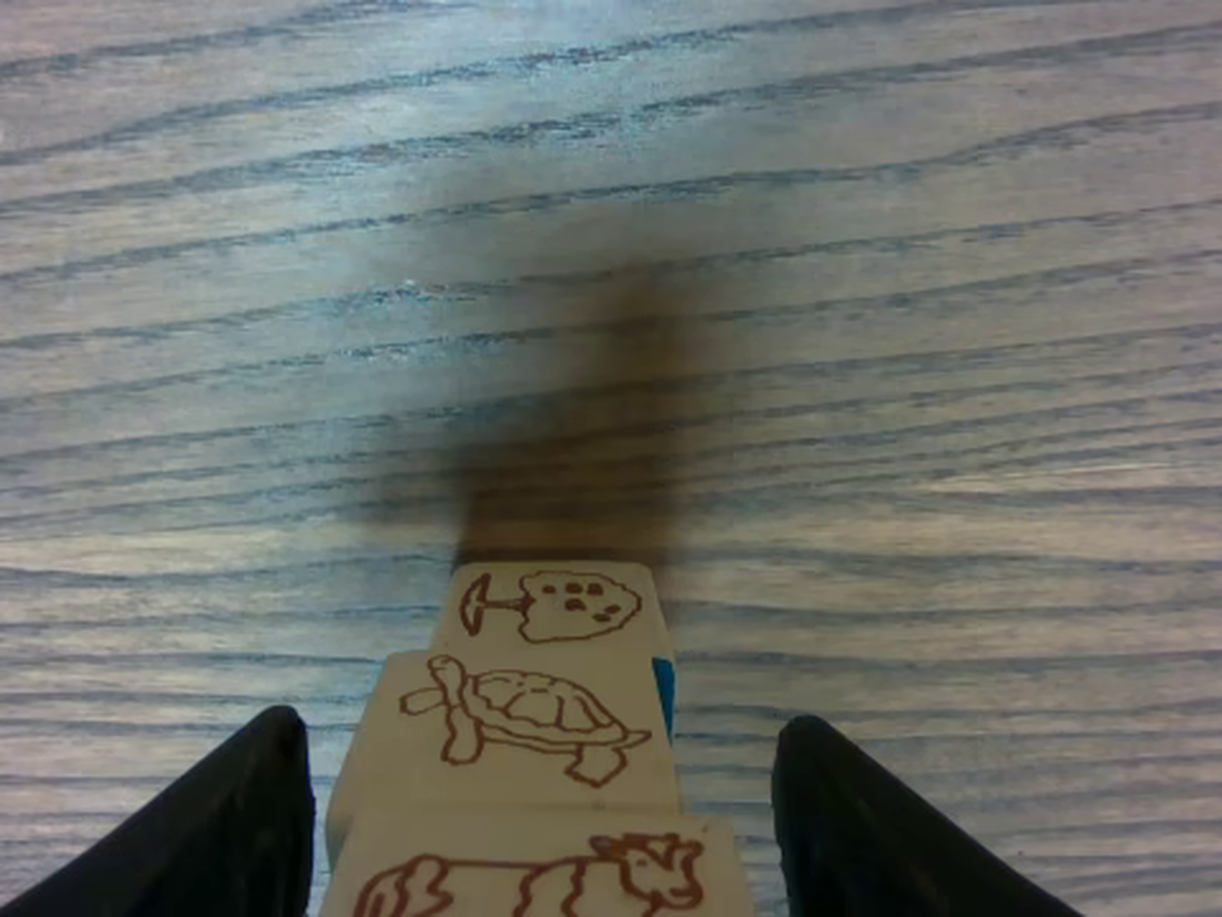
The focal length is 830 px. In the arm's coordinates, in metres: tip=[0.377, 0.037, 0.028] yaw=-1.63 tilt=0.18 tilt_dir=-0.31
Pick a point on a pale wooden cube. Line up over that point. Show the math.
Pale wooden cube: pixel (436, 862)
Spot straight below the gripper: (552, 622)
Offset right in the image ≈ -0.011 m
Offset up in the image ≈ 0.011 m, ignoring height (the point only appears below the landing spot because of the viewpoint)
Image right, in the arm's axes = (cos(yaw), sin(yaw)) = (cos(-1.63), sin(-1.63)) = (-0.059, -0.998)
Image up, in the arm's axes = (-sin(yaw), cos(yaw)) = (0.998, -0.059)
Move = offset right * image right + offset up * image up = -0.011 * (-0.059, -0.998) + 0.011 * (0.998, -0.059) = (0.012, 0.010) m
Target = tip + move = (0.377, 0.037) + (0.012, 0.010) = (0.389, 0.047) m
Length of the move = sqrt(0.012^2 + 0.010^2) = 0.016 m
Lined up before moving (within 0.02 m)? 0.016 < 0.02, so yes
